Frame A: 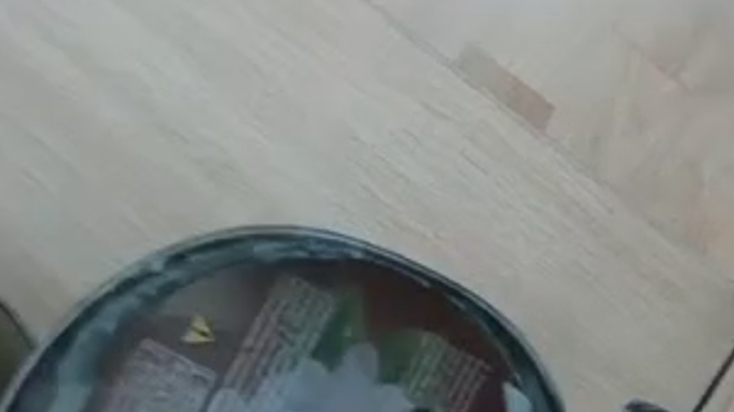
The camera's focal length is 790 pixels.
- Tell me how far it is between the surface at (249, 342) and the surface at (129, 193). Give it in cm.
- Approximately 10.0 centimeters.
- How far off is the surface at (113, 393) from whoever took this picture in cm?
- Approximately 10.0 centimeters.
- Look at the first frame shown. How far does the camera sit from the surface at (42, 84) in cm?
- Approximately 19.5 centimeters.
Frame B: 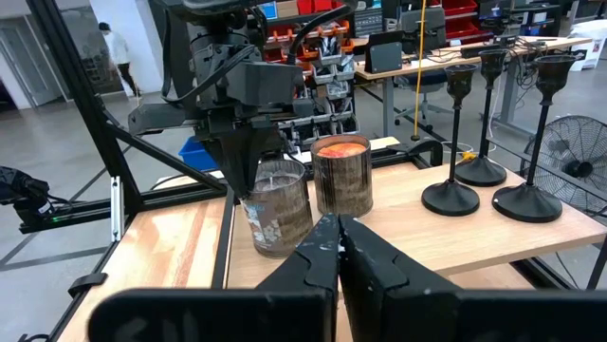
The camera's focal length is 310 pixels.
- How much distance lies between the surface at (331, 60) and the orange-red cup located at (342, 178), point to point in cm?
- Approximately 206.0 centimeters.
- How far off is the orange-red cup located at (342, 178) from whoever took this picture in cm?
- Approximately 37.1 centimeters.
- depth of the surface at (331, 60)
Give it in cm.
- Approximately 225.0 centimeters.
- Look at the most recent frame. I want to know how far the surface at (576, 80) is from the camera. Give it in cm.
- Approximately 389.0 centimeters.
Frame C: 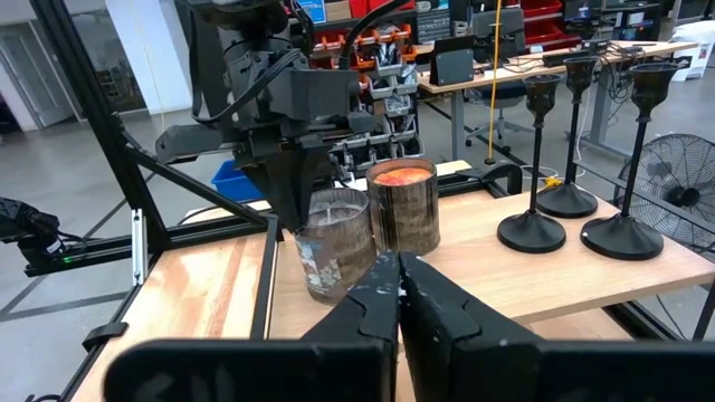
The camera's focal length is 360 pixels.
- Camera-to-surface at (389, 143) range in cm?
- Approximately 248.2 centimeters.
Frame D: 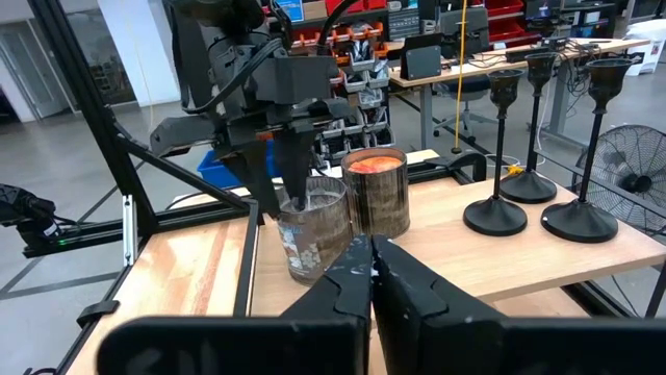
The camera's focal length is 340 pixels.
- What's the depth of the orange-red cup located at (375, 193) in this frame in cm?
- Approximately 37.0 centimeters.
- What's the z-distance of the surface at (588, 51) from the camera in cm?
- Approximately 238.6 centimeters.
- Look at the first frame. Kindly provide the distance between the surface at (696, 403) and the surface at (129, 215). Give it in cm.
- Approximately 14.7 centimeters.
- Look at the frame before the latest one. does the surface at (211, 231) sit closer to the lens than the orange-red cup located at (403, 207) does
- No.
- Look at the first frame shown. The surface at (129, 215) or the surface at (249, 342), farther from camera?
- The surface at (129, 215).
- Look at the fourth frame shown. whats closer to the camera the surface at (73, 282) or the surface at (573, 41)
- The surface at (73, 282).
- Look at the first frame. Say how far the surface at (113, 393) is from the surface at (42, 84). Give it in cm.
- Approximately 11.6 centimeters.
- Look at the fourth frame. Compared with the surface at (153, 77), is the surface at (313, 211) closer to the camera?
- Yes.
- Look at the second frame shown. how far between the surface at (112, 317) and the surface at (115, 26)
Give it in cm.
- Approximately 593.7 centimeters.
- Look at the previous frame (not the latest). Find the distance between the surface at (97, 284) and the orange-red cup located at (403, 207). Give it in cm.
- Approximately 249.6 centimeters.
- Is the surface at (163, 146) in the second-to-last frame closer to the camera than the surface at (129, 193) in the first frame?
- No.
